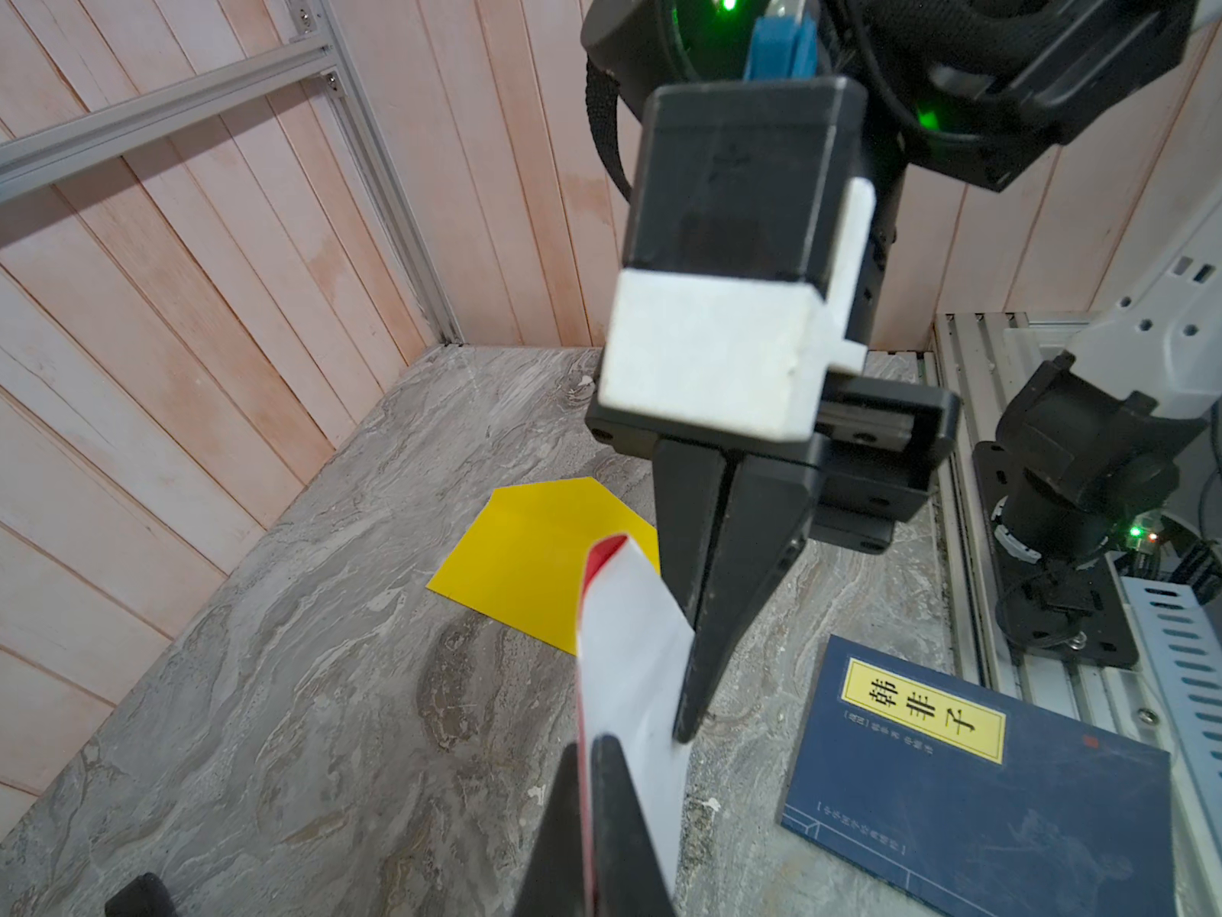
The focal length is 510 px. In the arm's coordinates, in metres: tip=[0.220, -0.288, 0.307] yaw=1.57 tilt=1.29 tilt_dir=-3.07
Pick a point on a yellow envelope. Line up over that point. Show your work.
Yellow envelope: at (510, 571)
Where the gripper would land: below the image
Error right in the image ≈ -0.145 m
Error up in the image ≈ 0.276 m
Image right, in the arm's axes = (cos(yaw), sin(yaw)) = (cos(1.57), sin(1.57)) = (0.001, 1.000)
Image up, in the arm's axes = (-sin(yaw), cos(yaw)) = (-1.000, 0.001)
Move = error right * image right + error up * image up = -0.145 * (0.001, 1.000) + 0.276 * (-1.000, 0.001) = (-0.276, -0.145) m
New position = tip + move = (0.220, -0.288) + (-0.276, -0.145) = (-0.056, -0.433) m
Distance to move = sqrt((-0.276)^2 + (-0.145)^2) = 0.312 m
Already lined up (within 0.02 m)? 0.312 >= 0.02, so no
